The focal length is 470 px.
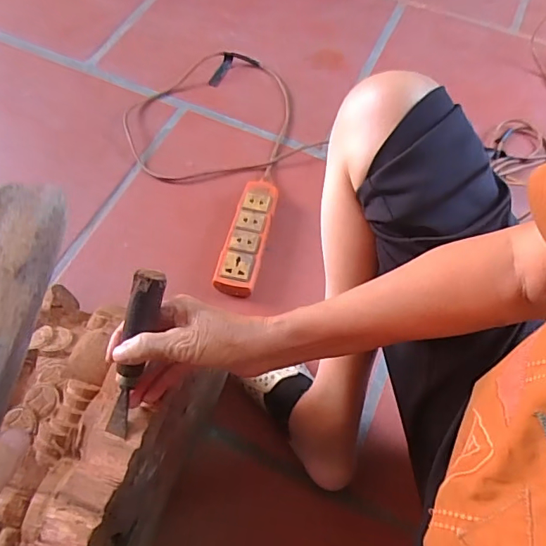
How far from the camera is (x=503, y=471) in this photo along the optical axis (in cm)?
28.3

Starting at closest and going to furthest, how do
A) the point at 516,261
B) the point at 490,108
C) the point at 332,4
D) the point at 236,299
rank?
the point at 516,261 < the point at 236,299 < the point at 490,108 < the point at 332,4

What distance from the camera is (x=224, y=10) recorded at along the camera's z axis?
108.5 centimetres

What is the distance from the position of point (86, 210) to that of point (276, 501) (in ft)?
1.90

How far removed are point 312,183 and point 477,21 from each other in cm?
61.1

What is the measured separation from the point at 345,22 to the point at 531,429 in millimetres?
1038

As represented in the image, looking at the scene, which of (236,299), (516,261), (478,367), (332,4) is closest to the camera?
(516,261)

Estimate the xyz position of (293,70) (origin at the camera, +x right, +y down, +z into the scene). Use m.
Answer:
(0.045, -0.439, 1.017)

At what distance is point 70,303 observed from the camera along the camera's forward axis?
0.55 metres

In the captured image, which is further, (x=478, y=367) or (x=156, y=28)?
(x=156, y=28)

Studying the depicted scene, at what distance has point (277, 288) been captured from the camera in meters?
0.74

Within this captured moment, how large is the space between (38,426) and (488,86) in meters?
1.02

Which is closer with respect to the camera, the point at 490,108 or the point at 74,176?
the point at 74,176

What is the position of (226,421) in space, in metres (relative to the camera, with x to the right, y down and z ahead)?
(-0.062, 0.197, 0.623)

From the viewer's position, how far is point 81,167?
838mm

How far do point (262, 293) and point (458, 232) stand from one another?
1.245ft

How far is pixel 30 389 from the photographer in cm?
44.2

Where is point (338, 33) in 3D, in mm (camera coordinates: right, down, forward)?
(147, -535, 1050)

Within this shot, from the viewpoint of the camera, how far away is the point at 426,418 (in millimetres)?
432

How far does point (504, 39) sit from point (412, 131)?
32.86 inches

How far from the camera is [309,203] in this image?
2.682 feet

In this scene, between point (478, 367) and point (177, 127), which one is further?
point (177, 127)

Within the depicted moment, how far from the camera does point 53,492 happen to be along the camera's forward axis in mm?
391
